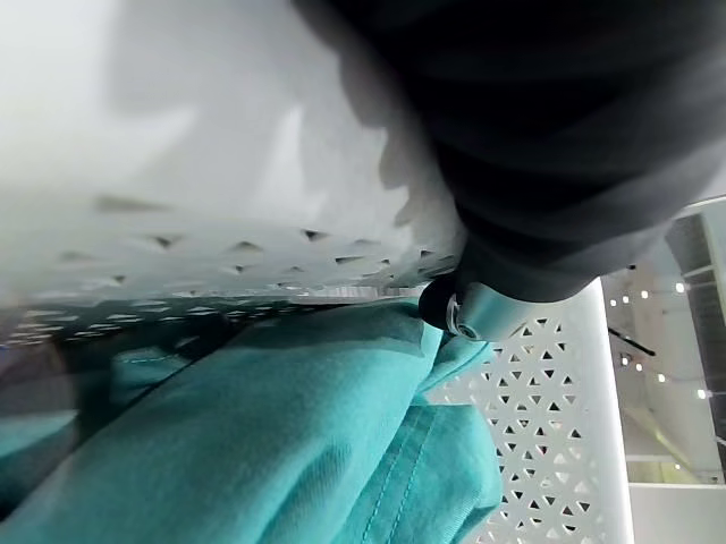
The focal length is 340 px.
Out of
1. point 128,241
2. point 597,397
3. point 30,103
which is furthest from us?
point 597,397

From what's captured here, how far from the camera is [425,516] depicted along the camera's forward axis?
131mm

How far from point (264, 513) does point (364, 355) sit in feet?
0.160

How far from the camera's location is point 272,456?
8.5 cm

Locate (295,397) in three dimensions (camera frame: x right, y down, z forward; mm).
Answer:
(-21, 32, 95)

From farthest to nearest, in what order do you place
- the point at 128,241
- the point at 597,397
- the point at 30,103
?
1. the point at 597,397
2. the point at 128,241
3. the point at 30,103

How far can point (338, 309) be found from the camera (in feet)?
0.409

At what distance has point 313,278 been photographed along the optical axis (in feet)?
0.295

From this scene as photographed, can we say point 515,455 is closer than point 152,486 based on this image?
No

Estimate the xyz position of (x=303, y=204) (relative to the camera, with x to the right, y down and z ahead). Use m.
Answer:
(-0.011, -0.012, 0.054)

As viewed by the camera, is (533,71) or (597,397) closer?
(533,71)

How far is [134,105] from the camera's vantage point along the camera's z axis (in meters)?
0.035

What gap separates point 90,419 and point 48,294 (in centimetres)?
7.3

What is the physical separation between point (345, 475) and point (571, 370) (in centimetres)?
15.8

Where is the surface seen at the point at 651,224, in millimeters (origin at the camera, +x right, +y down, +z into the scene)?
(49, -10, 60)

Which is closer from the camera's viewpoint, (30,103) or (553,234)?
(30,103)

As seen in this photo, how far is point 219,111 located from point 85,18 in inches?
0.51

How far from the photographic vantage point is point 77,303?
0.242 feet

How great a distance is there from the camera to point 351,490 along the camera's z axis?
0.093 m

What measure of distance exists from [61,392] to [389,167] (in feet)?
0.451

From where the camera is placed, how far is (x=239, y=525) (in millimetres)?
76

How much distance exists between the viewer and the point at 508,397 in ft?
0.680

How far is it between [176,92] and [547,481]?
0.240 metres
